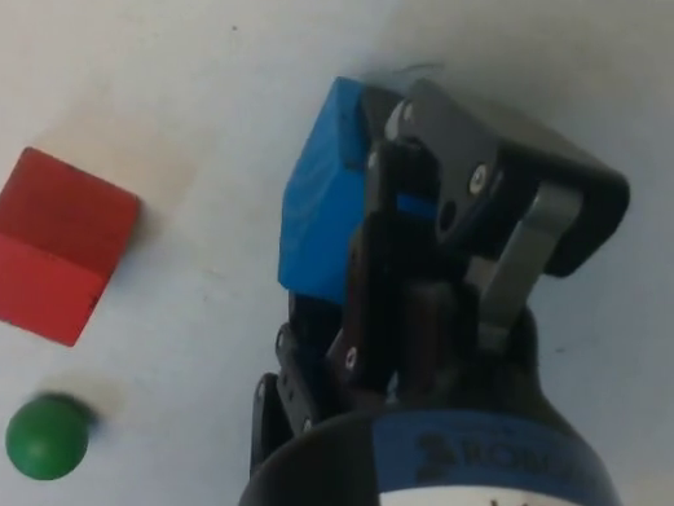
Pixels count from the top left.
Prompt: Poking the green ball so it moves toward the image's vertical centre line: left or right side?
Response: left

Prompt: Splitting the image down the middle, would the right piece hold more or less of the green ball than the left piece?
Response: less

